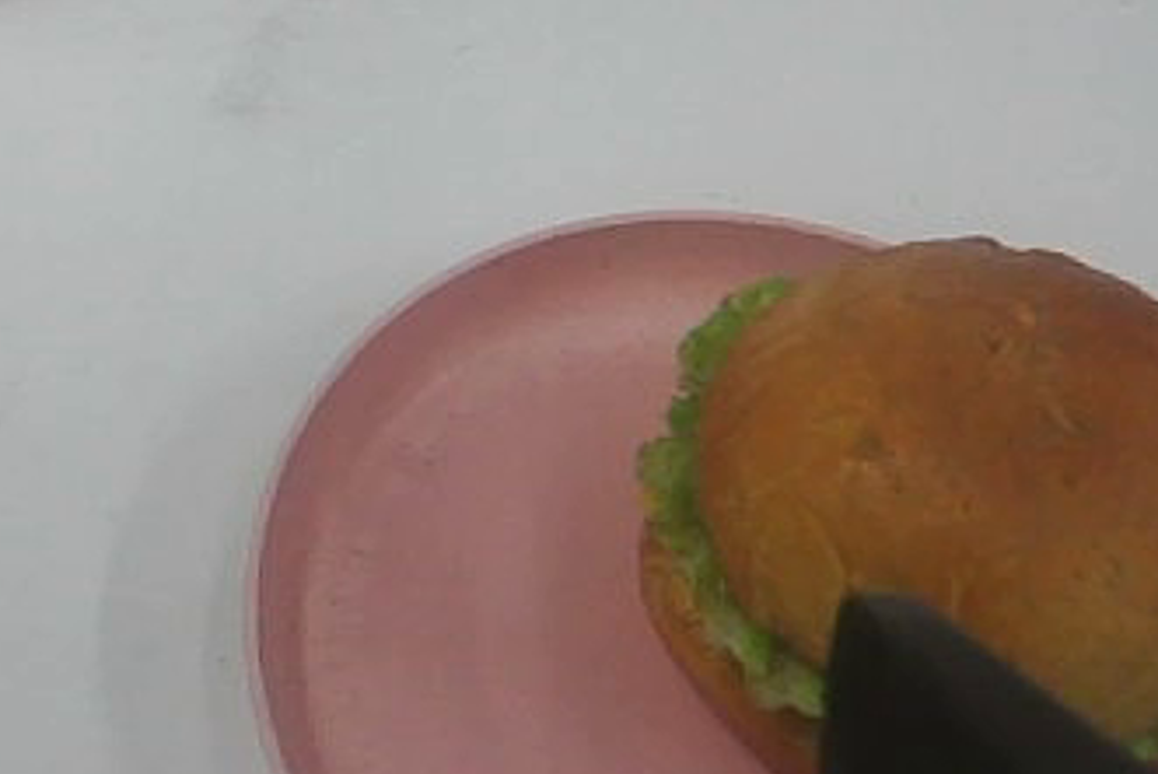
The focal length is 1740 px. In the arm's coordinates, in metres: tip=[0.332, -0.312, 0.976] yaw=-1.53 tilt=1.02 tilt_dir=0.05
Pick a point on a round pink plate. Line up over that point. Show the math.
Round pink plate: pixel (442, 646)
Going straight down, the gripper lands: below the image
Gap right in the image ≈ 0.026 m
Gap up in the image ≈ 0.119 m
Image right, in the arm's axes = (cos(yaw), sin(yaw)) = (cos(-1.53), sin(-1.53)) = (0.041, -0.999)
Image up, in the arm's axes = (-sin(yaw), cos(yaw)) = (0.999, 0.041)
Move = gap right × image right + gap up × image up = 0.026 × (0.041, -0.999) + 0.119 × (0.999, 0.041) = (0.120, -0.021) m
Goal = tip + move = (0.332, -0.312) + (0.120, -0.021) = (0.452, -0.333) m
Length of the move = √(0.120² + (-0.021)²) = 0.122 m
Already lined up (within 0.02 m)? 0.122 ≥ 0.02, so no
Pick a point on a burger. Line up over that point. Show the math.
Burger: pixel (967, 485)
Going straight down, the gripper lands: below the image
Gap right in the image ≈ 0.111 m
Gap up in the image ≈ 0.106 m
Image right, in the arm's axes = (cos(yaw), sin(yaw)) = (cos(-1.53), sin(-1.53)) = (0.041, -0.999)
Image up, in the arm's axes = (-sin(yaw), cos(yaw)) = (0.999, 0.041)
Move = gap right × image right + gap up × image up = 0.111 × (0.041, -0.999) + 0.106 × (0.999, 0.041) = (0.110, -0.107) m
Goal = tip + move = (0.332, -0.312) + (0.110, -0.107) = (0.442, -0.419) m
Length of the move = √(0.110² + (-0.107)²) = 0.153 m
Already lined up (within 0.02 m)? 0.153 ≥ 0.02, so no
